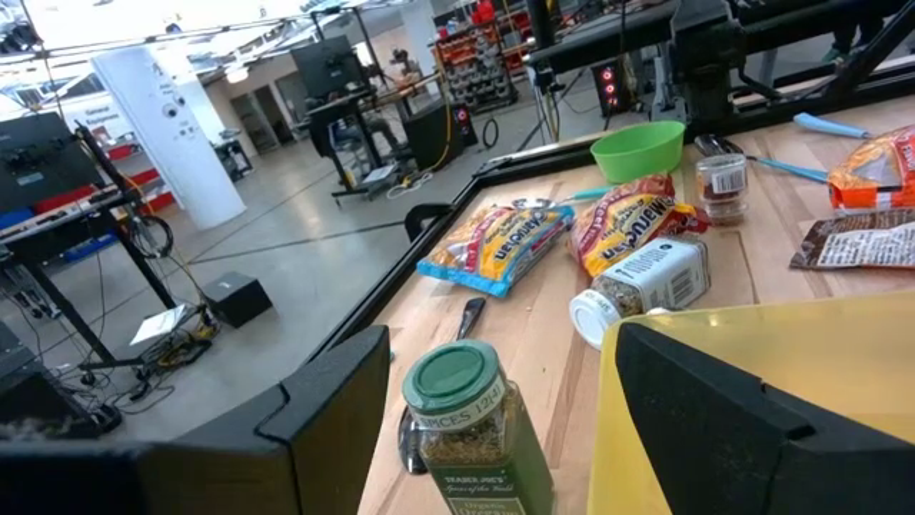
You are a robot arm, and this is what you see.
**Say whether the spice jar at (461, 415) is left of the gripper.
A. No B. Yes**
B

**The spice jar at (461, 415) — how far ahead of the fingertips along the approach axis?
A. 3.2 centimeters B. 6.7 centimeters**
B

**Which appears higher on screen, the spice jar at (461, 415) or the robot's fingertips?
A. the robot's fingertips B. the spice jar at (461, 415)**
A

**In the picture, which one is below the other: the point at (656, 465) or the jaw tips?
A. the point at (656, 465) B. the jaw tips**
A

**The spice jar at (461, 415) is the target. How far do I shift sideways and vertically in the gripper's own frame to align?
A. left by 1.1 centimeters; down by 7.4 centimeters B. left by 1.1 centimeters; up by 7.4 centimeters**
A

